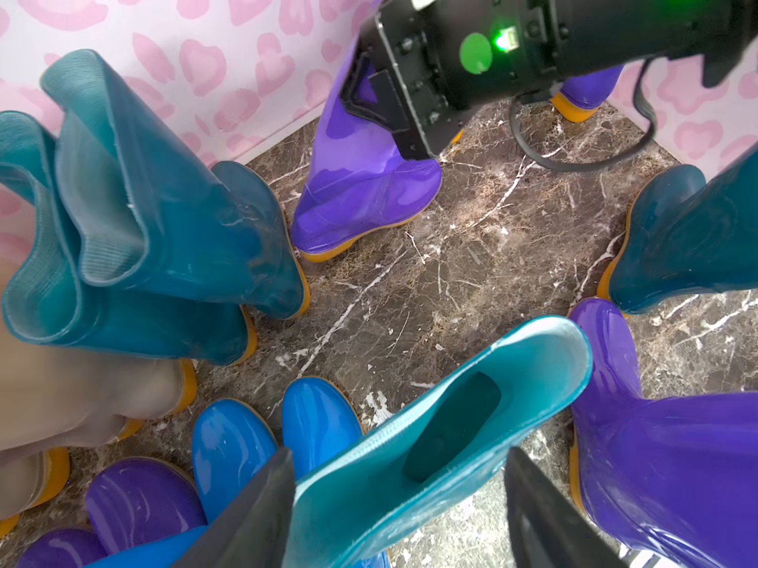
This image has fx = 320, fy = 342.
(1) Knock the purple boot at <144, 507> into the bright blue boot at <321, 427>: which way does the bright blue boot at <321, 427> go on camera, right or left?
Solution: right
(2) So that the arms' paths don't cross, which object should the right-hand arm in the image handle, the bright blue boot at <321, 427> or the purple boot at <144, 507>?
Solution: the bright blue boot
